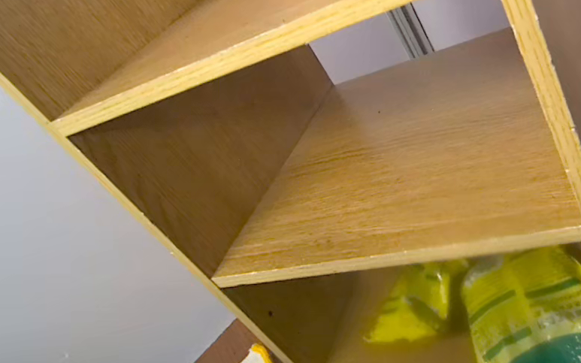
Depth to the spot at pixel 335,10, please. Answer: 22.2 centimeters
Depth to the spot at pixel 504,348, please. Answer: 38.5 centimeters
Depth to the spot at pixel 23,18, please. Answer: 36.5 centimeters
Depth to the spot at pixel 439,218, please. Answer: 32.3 centimeters
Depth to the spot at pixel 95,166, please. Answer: 38.1 centimeters
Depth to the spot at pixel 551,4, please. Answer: 20.6 centimeters
